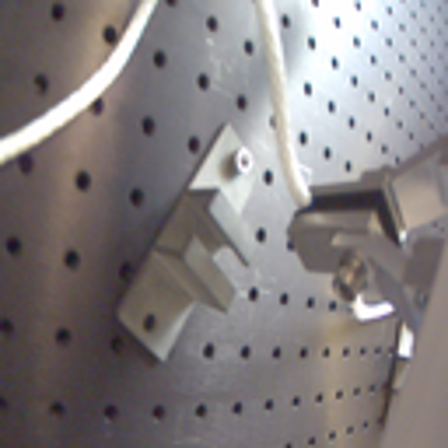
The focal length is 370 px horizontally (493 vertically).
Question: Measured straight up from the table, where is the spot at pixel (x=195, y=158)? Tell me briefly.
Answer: It's 0 millimetres up.

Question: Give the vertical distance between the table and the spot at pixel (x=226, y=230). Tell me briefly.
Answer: It's 28 millimetres up.

